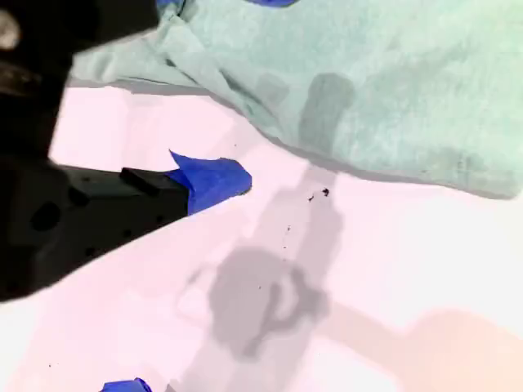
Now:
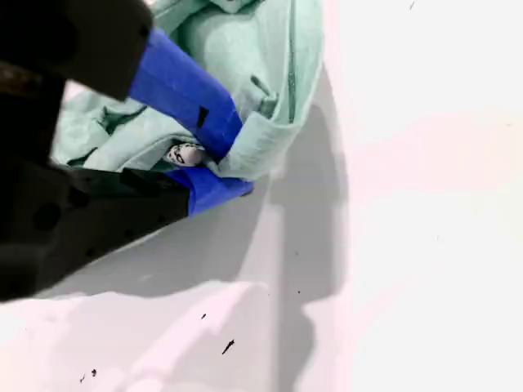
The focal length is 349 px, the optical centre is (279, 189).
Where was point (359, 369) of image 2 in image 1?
out of view
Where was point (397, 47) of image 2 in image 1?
out of view
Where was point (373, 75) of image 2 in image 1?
out of view
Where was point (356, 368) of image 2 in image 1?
out of view
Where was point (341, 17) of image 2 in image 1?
out of view
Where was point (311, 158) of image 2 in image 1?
out of view
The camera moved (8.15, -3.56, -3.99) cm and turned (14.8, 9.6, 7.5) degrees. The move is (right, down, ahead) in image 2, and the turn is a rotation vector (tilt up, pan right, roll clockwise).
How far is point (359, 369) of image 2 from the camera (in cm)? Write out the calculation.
Match in image 1: out of view, so can't triangulate
Depth ≈ 11.5 cm
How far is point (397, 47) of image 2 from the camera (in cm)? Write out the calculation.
Match in image 1: out of view, so can't triangulate
Depth ≈ 13.7 cm
